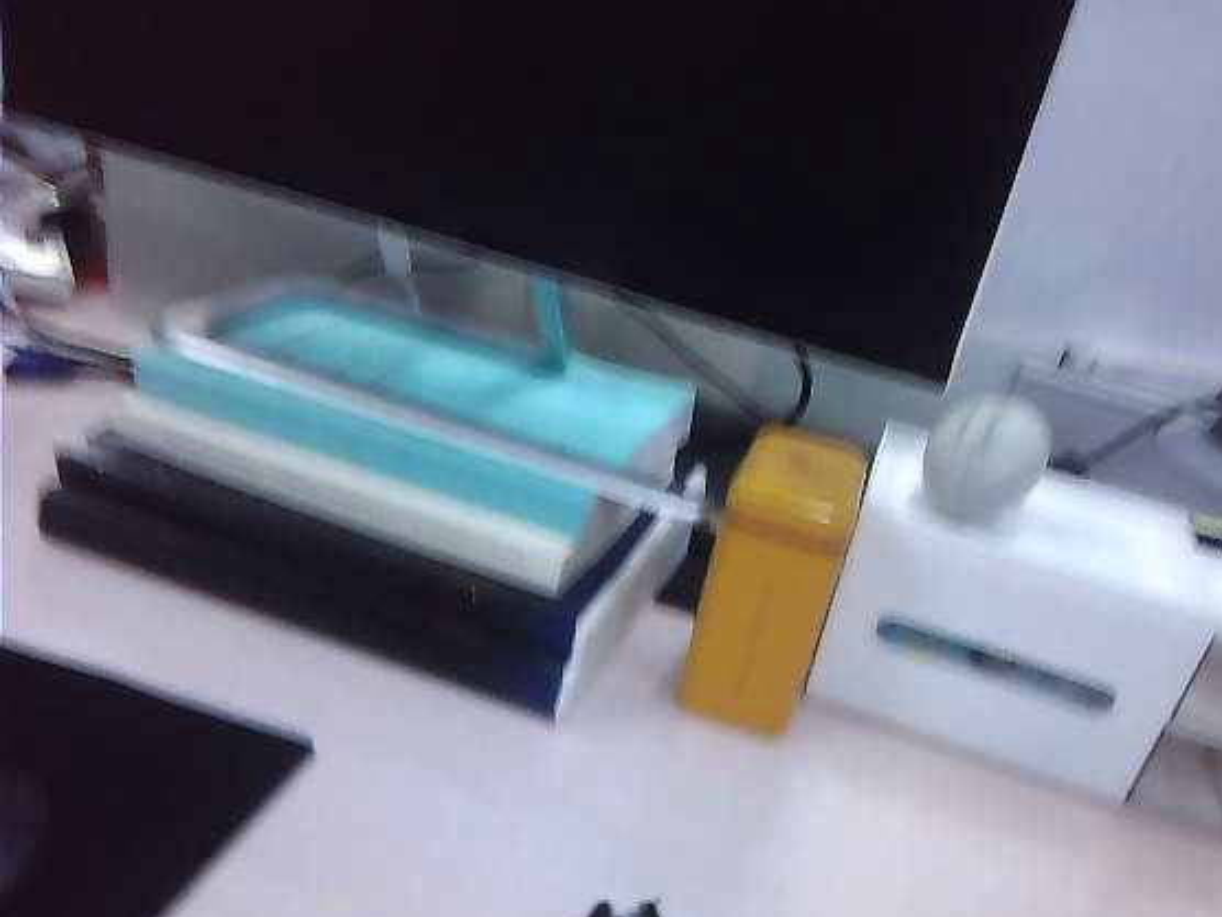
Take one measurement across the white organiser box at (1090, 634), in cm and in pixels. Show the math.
True size ≈ 16.5 cm
Edges: (1044, 775), (1136, 498)
Size in the image = √((1136 − 1044)² + (775 − 498)²) = 292 px
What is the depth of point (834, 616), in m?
0.51
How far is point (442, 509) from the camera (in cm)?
49.5
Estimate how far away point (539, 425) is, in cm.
53.7
